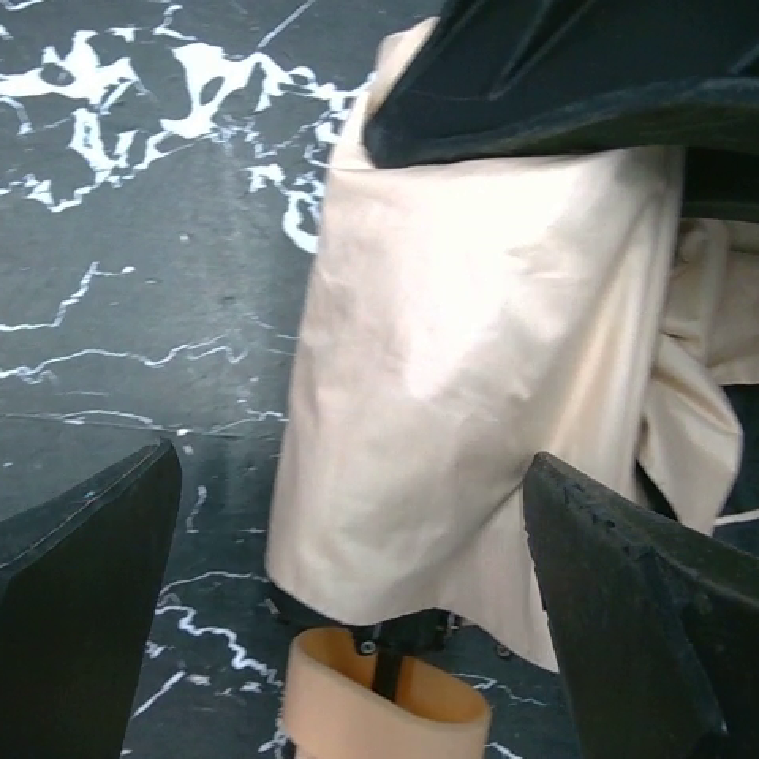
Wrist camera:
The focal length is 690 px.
Query: In which direction and by how much should the end effector translate sideways to align with the beige fabric at column 530, row 324?
Result: right 3.5 centimetres
Query: Robot, how far forward along the approach axis is the beige fabric at column 530, row 324 from your fingertips?
Result: 0.9 centimetres
